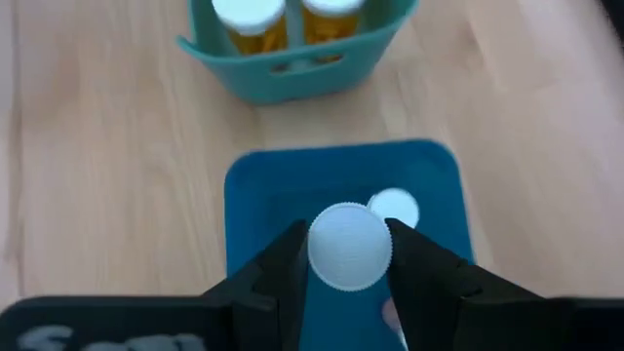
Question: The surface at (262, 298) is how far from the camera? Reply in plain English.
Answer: I'd say 5.5 centimetres.

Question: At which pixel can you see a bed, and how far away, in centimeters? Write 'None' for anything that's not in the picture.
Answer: None

